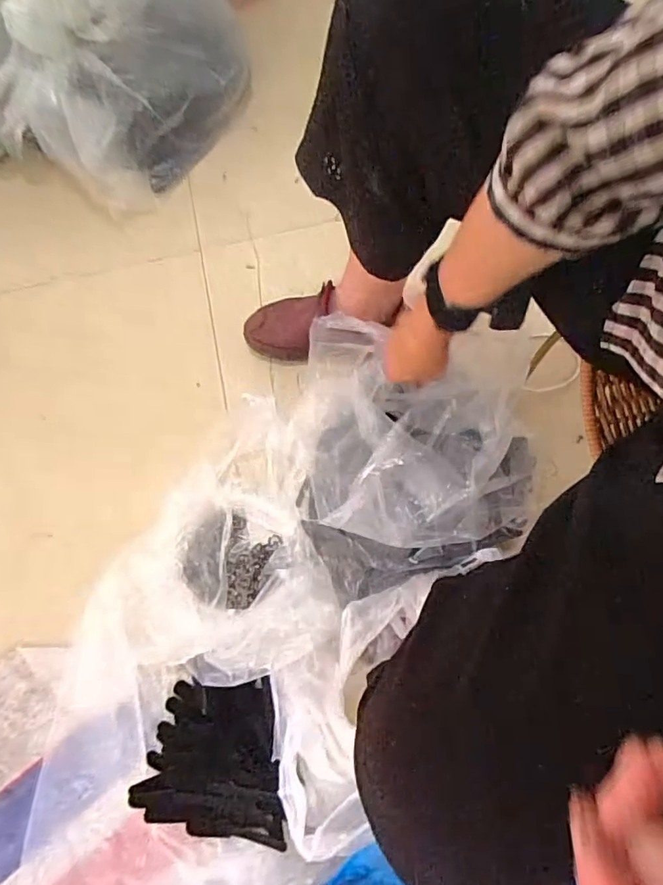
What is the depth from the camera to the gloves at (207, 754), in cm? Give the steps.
Edge pixels: (266, 677), (268, 847)
Real span across the line of sight ≈ 19.9 cm
Apparent span = √((268 − 266)² + (847 − 677)²) = 170 px
Focal length ≈ 510 px
Depth = focal length × real span ÷ apparent span = 510 × 19.9 ÷ 170 = 59.7 cm
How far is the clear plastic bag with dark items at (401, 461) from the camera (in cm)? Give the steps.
Edge pixels: (343, 318), (343, 604)
Real span across the line of sight ≈ 34.4 cm
Apparent span = 604 − 318 = 286 px
Depth = focal length × real span ÷ apparent span = 510 × 34.4 ÷ 286 = 61.3 cm
